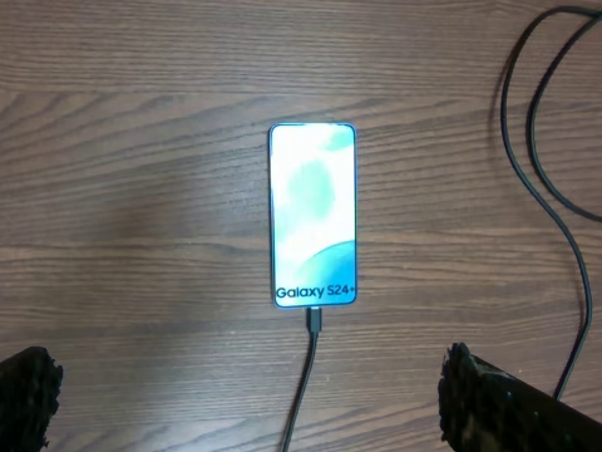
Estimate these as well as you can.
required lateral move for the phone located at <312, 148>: right
